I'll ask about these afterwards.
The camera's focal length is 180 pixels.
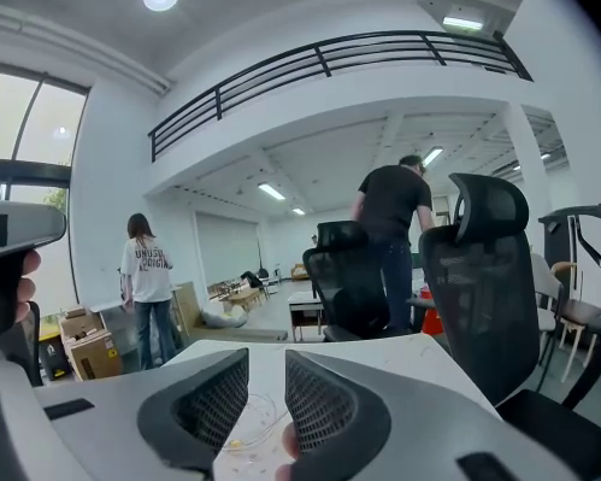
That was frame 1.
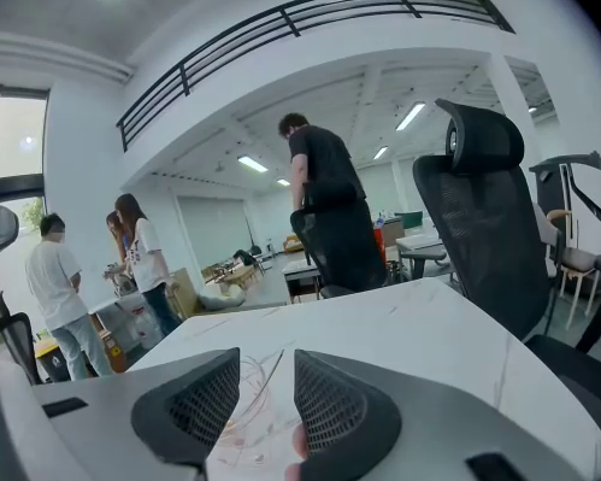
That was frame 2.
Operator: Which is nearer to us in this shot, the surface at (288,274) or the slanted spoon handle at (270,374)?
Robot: slanted spoon handle at (270,374)
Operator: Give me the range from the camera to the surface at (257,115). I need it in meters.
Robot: 2.22
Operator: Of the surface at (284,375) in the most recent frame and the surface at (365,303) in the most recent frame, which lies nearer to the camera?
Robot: surface at (284,375) in the most recent frame
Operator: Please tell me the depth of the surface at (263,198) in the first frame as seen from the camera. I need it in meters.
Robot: 4.67
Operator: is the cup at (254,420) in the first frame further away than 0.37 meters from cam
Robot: No.
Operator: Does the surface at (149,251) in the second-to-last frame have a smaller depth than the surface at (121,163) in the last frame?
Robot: Yes.
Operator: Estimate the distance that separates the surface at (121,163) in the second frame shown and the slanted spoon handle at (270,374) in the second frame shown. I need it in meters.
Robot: 3.36
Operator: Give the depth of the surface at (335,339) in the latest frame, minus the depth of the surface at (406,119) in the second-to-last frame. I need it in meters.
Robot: -1.92
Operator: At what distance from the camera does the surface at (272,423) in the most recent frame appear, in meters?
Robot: 0.15
